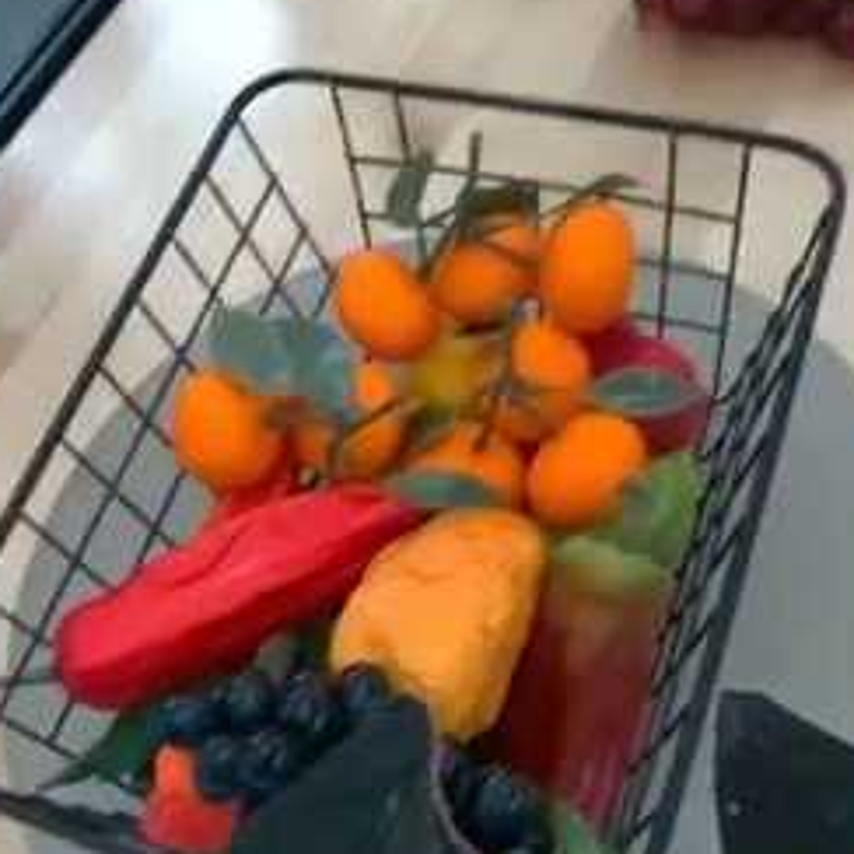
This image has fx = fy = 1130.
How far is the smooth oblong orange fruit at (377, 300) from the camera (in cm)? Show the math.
True span ~ 4.4 cm
Endpoints: (341, 264), (425, 348)
Span in the image = sqrt((425 - 341)**2 + (348 - 264)**2) = 119 px
Distance = focal length * true span / span in the image = 1130 * 4.4 / 119 = 41.8 cm
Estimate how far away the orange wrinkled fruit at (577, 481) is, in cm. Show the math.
True span ~ 4.5 cm
Endpoints: (540, 519), (634, 425)
Span in the image = sqrt((634 - 540)**2 + (519 - 425)**2) = 133 px
Distance = focal length * true span / span in the image = 1130 * 4.5 / 133 = 38.2 cm
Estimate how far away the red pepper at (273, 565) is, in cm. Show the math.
True span ~ 12.3 cm
Endpoints: (68, 686), (394, 495)
Span in the image = sqrt((394 - 68)**2 + (686 - 495)**2) = 378 px
Distance = focal length * true span / span in the image = 1130 * 12.3 / 378 = 36.8 cm
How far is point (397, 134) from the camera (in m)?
0.57
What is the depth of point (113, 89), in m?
0.61
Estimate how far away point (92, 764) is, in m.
0.39
